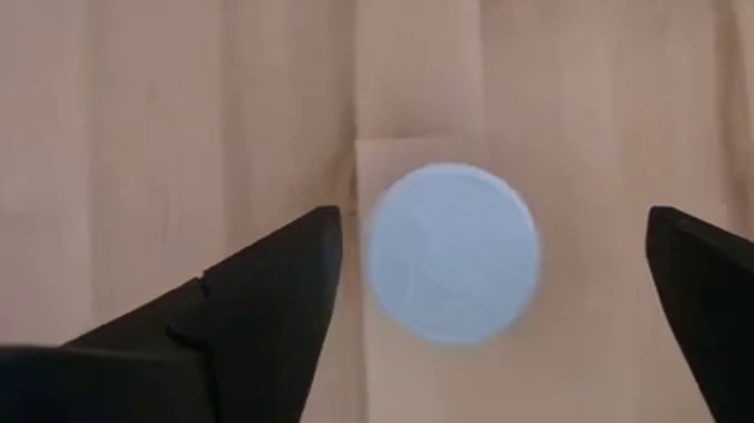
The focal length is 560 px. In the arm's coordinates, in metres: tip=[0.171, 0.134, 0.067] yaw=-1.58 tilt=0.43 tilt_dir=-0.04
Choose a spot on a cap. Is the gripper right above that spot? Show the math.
Cap: pixel (453, 254)
Going straight down, the gripper lands at: (498, 226)
Error right in the picture: about -0.009 m
Error up in the picture: about -0.006 m
Picture right, in the arm's axes = (cos(yaw), sin(yaw)) = (cos(-1.58), sin(-1.58)) = (-0.009, -1.000)
Picture up, in the arm's axes = (-sin(yaw), cos(yaw)) = (1.000, -0.009)
Move = error right * picture right + error up * picture up = -0.009 * (-0.009, -1.000) + (-0.006) * (1.000, -0.009) = (-0.006, 0.009) m
Goal = tip + move = (0.171, 0.134) + (-0.006, 0.009) = (0.165, 0.143) m
Length of the move = sqrt((-0.006)^2 + 0.009^2) = 0.011 m
Lined up (within 0.02 m)? 0.011 < 0.02, so yes
